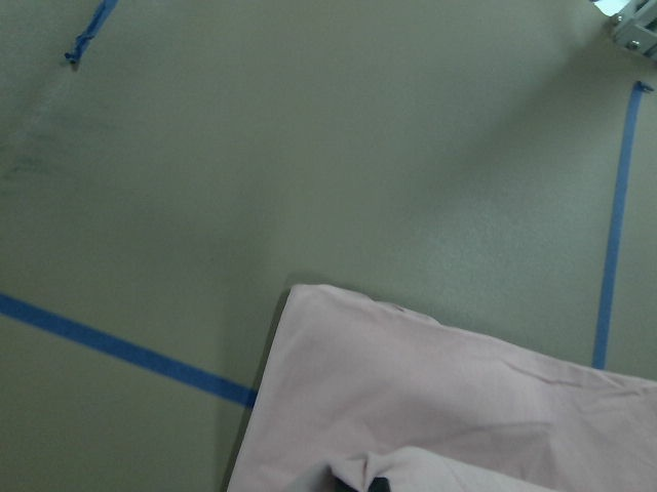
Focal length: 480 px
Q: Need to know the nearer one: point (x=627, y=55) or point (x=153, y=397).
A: point (x=153, y=397)
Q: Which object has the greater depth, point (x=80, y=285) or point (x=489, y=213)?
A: point (x=489, y=213)
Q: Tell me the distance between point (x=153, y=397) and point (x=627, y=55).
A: 0.460 meters
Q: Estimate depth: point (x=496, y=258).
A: 0.330 meters
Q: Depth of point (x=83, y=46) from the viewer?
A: 0.307 meters
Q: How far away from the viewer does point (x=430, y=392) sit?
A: 0.294 meters
